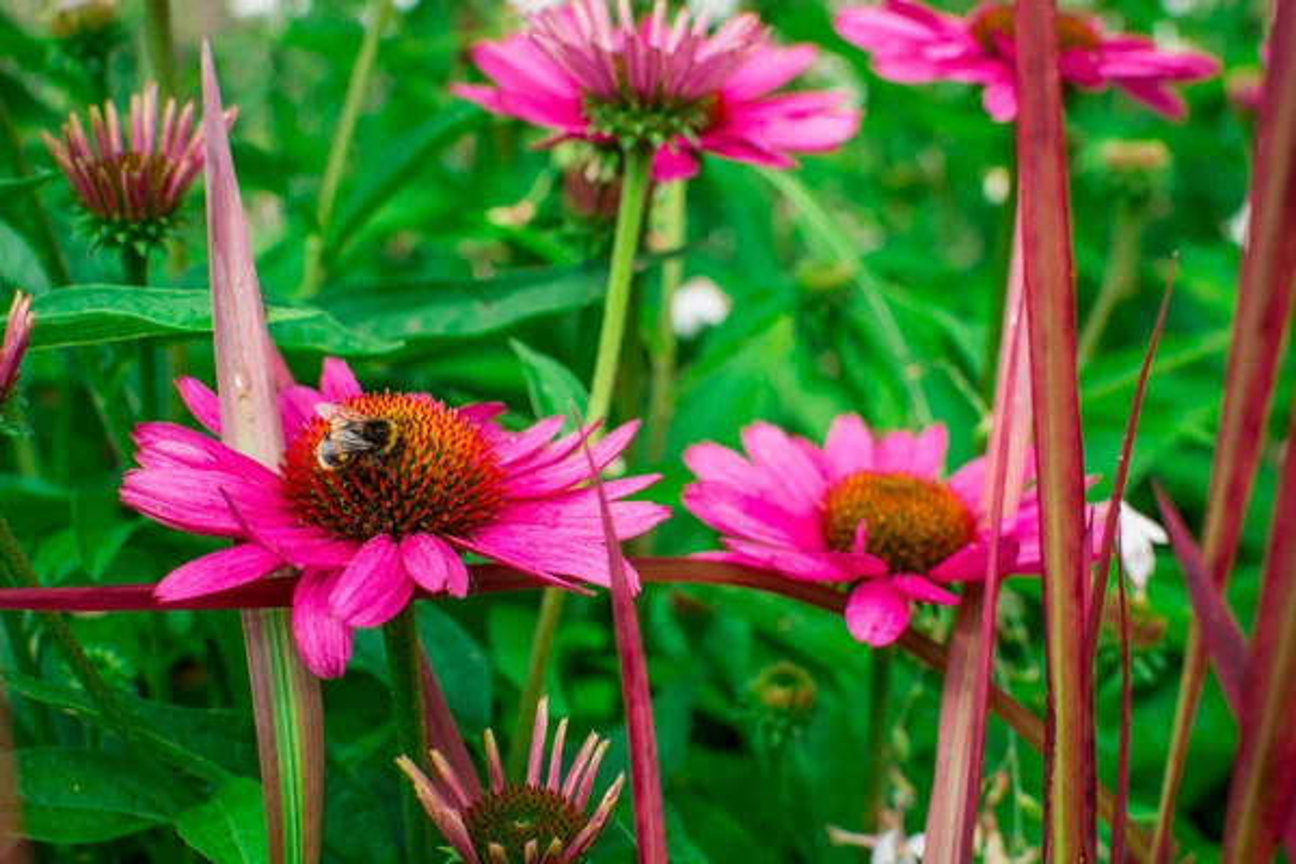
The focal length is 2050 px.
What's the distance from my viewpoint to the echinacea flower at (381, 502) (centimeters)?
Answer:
I'd estimate 36.6 cm.
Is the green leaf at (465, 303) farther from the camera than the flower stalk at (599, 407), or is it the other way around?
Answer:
It's the green leaf.
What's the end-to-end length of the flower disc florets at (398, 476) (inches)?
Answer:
Somewhere around 1.6 in.
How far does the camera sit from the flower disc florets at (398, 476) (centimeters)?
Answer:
36.9 cm, roughly.
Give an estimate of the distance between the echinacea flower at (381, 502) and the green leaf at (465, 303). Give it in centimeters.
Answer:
approx 13.2 cm
